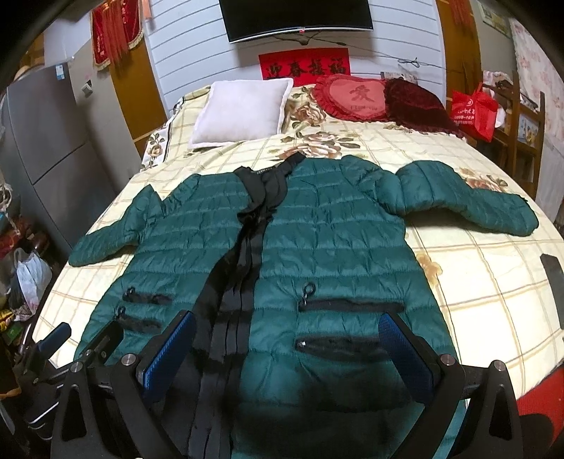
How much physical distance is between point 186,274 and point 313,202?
0.748 ft

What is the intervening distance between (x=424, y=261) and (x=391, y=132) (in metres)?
0.634

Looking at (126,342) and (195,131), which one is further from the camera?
(195,131)

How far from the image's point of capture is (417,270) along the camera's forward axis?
21.9cm

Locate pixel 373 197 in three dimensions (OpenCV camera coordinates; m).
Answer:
(0.141, -0.085, 0.317)

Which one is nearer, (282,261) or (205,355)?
(205,355)

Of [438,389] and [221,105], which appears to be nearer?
[438,389]

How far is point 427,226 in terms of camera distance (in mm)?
297

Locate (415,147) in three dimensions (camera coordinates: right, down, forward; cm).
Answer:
(40.9, -32.3, 53.2)

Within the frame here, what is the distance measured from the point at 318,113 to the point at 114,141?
148.1 centimetres

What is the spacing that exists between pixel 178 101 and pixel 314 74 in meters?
0.783

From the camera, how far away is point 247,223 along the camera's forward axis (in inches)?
12.68

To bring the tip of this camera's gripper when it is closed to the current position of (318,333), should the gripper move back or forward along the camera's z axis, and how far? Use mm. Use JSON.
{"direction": "forward", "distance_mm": 63}

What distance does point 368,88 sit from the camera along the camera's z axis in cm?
85.0

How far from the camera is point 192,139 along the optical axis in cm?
79.6

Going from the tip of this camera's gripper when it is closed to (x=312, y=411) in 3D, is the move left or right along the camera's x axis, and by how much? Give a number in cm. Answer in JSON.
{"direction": "right", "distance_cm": 2.2}

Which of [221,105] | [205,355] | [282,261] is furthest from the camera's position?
[221,105]

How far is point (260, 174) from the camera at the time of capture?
437 mm

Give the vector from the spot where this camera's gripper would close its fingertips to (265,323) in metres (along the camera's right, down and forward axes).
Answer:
(-0.019, 0.034, 0.075)

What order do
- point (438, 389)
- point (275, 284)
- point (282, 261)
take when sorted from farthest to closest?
point (282, 261), point (275, 284), point (438, 389)

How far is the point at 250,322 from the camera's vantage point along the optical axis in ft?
0.678

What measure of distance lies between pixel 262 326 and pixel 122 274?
27.0cm

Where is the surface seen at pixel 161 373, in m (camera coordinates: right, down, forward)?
(-0.048, 0.048, 0.066)

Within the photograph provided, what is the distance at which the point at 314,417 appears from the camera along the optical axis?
5.38 inches

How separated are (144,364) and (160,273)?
259 millimetres

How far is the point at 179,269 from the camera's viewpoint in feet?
0.928

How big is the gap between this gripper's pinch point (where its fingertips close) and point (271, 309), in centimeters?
9.0
